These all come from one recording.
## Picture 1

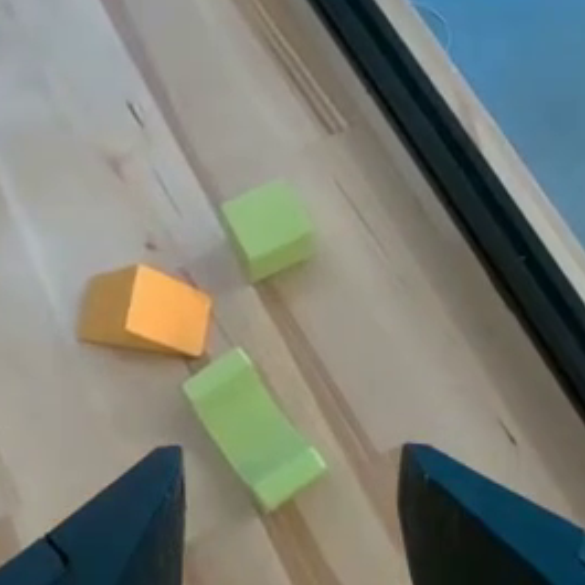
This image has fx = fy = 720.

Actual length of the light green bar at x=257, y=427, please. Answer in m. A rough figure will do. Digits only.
0.06
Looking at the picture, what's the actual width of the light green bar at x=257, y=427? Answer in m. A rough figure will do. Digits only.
0.03
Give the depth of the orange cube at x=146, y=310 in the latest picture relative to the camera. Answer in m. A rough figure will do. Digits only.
0.30
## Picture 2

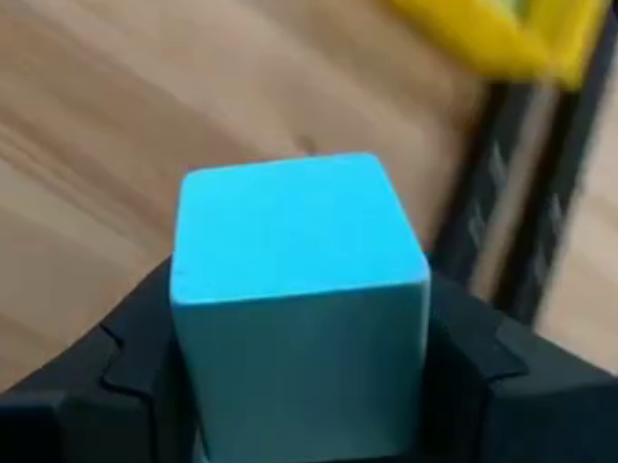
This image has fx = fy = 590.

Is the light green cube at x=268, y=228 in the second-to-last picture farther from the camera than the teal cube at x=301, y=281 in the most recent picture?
yes
